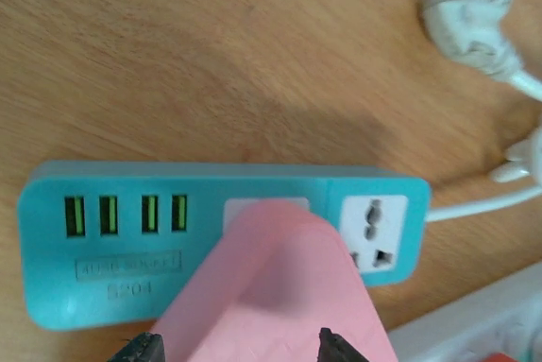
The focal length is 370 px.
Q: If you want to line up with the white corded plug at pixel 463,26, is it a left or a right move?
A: right
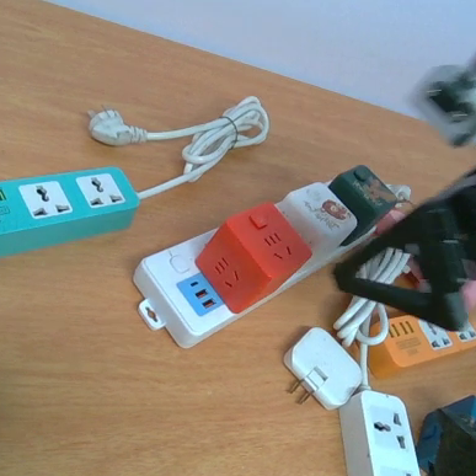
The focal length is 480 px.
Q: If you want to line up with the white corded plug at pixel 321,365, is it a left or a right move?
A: right
